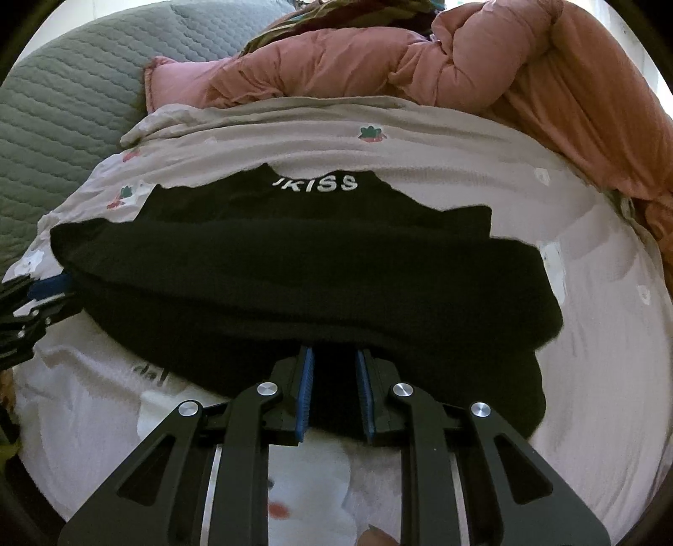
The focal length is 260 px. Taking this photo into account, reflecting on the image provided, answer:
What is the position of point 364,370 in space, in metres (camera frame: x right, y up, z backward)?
(0.011, -0.035, -0.091)

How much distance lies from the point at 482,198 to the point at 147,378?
1.165 ft

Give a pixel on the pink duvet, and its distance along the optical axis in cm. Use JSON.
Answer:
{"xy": [379, 63], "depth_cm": 35.3}

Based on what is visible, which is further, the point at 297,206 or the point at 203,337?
the point at 297,206

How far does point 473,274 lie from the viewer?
131 millimetres

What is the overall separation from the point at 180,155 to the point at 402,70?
1.427ft

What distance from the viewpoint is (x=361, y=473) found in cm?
10.3

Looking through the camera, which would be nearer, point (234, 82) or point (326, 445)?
point (326, 445)

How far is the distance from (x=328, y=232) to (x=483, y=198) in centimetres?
21.0

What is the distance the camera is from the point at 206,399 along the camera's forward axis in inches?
4.99

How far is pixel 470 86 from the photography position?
30.1 cm

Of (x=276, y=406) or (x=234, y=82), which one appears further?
(x=234, y=82)

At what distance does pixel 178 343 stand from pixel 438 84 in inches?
19.74

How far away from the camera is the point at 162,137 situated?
0.467 meters

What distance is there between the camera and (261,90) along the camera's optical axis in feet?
1.355

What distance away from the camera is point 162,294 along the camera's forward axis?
0.137m

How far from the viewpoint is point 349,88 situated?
39.8 cm

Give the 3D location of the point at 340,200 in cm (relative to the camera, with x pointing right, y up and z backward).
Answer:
(0.6, 7.4, -24.2)
